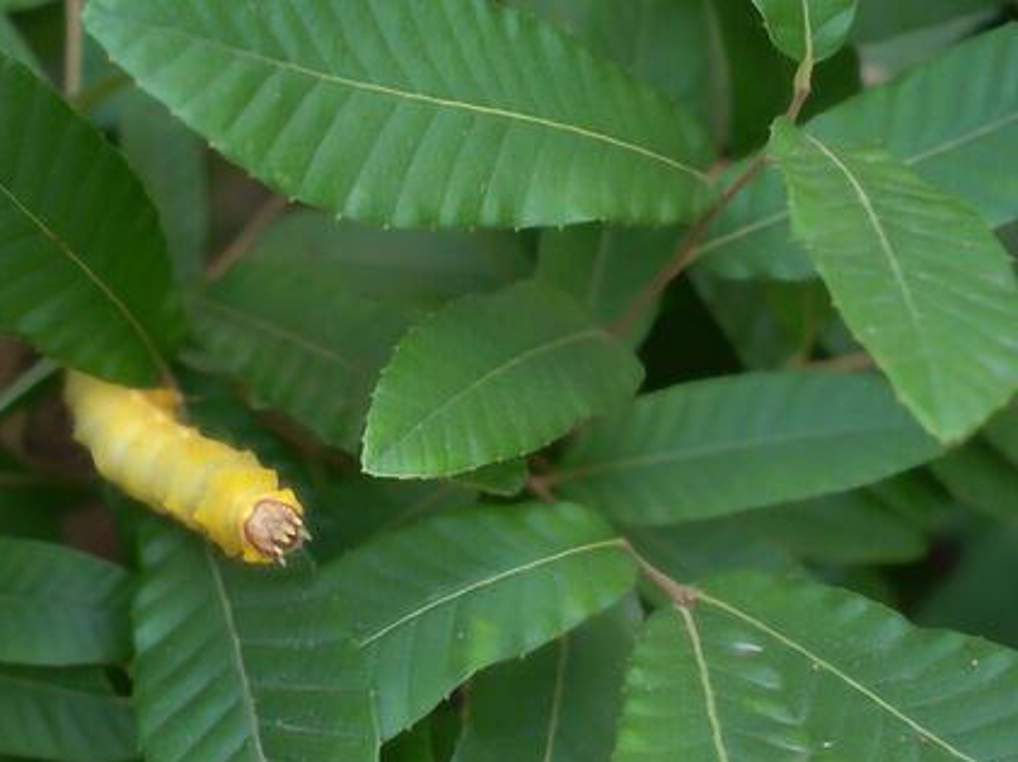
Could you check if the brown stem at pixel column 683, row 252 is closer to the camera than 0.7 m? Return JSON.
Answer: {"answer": true}
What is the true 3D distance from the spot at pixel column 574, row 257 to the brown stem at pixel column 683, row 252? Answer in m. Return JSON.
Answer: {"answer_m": 0.025}
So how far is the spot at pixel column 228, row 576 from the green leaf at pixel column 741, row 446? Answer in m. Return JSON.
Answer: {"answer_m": 0.085}
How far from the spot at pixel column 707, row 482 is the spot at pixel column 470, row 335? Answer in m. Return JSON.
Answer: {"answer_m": 0.054}
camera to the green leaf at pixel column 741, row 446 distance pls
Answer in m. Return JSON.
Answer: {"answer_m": 0.409}
